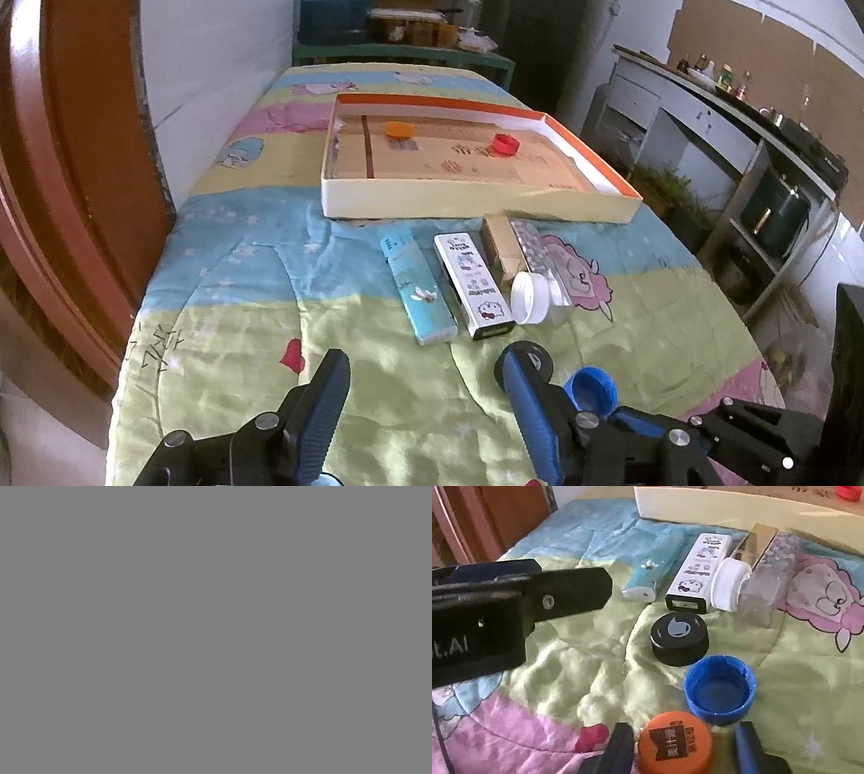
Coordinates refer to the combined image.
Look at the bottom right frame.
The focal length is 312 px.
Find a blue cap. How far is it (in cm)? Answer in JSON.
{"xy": [718, 690], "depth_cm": 14.0}
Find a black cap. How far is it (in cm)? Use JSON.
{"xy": [680, 638], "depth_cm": 15.1}
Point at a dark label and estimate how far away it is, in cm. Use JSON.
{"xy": [675, 749], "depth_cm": 11.3}
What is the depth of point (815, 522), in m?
0.21
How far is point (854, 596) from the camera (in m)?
0.18
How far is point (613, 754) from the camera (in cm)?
9.6
